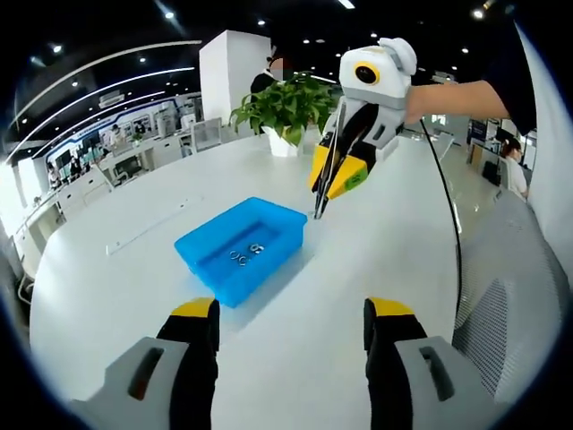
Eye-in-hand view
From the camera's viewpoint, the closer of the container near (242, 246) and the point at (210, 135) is the container near (242, 246).
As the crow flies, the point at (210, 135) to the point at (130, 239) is 241.9 centimeters.
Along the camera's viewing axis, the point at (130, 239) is 31.2 centimeters out.
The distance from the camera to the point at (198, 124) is 205.4 centimeters.
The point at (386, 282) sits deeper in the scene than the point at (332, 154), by 4.3 centimeters.
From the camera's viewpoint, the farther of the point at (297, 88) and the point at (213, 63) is the point at (213, 63).
